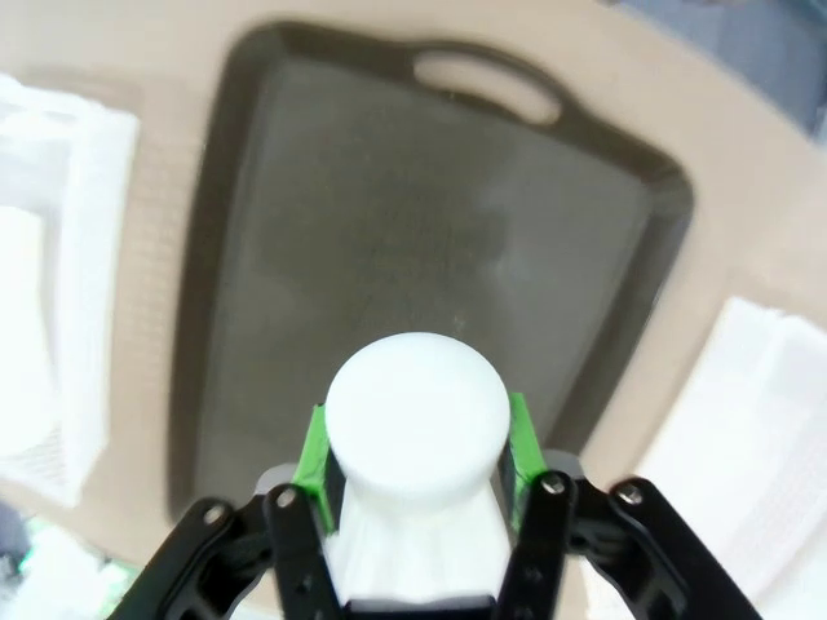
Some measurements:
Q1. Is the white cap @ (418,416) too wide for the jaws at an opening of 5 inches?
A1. nope

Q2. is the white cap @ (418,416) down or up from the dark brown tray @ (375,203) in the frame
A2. down

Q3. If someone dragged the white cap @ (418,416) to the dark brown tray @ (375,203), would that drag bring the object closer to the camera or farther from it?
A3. farther

